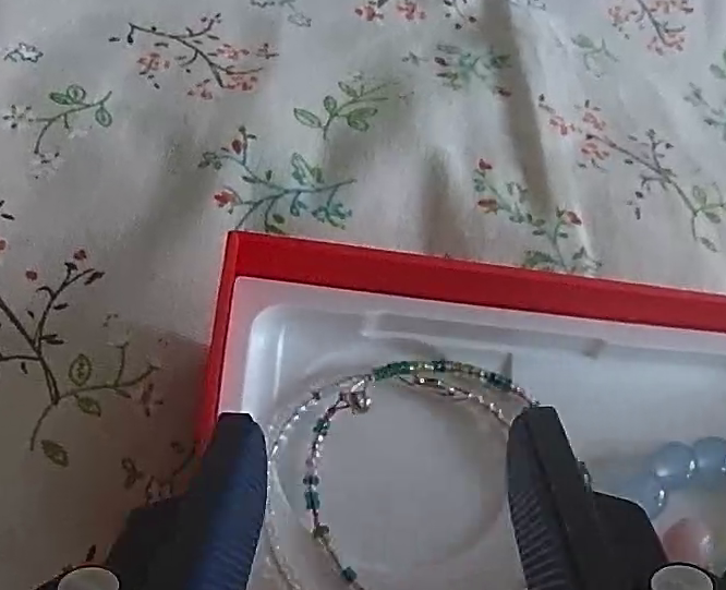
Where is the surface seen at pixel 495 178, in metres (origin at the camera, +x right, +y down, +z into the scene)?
(0.043, -0.037, 0.254)

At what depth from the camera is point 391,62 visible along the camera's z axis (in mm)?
289

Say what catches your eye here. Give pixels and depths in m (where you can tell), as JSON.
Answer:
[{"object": "thin blue-green beaded bracelet", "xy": [394, 490]}, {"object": "red jewelry box", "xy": [612, 301], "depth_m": 0.174}]

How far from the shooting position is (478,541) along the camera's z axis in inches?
6.35

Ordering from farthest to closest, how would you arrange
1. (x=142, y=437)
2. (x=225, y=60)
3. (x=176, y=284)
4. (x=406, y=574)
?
(x=225, y=60)
(x=176, y=284)
(x=142, y=437)
(x=406, y=574)

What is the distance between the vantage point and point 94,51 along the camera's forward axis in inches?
9.91

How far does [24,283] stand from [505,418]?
0.417 ft

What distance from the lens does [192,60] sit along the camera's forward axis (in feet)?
0.85

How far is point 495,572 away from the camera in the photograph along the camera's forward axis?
0.16 m

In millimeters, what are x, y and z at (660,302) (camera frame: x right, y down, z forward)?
(68, 3, 175)

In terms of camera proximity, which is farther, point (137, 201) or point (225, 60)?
point (225, 60)

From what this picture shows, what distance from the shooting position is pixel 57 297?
19.9cm

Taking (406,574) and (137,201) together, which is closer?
(406,574)

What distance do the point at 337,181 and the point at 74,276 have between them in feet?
0.27

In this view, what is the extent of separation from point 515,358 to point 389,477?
41mm

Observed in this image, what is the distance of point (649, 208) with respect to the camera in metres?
0.26

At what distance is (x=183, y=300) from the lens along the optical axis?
8.17 inches

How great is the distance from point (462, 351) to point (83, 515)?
96mm
